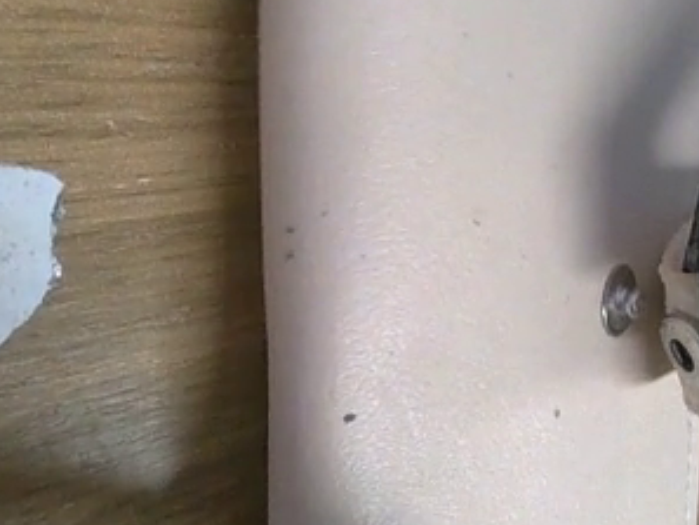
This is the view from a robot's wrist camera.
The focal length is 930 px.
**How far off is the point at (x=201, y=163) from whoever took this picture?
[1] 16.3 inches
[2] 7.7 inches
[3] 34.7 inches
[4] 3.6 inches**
4

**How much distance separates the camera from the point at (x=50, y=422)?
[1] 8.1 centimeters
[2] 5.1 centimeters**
1

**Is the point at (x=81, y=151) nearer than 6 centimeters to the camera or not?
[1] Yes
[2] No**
2

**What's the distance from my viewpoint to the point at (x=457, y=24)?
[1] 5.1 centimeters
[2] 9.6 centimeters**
2

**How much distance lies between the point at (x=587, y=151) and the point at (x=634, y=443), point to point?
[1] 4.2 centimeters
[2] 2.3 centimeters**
1

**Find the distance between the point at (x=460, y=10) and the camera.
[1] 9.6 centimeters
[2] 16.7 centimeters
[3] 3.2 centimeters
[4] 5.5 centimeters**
1

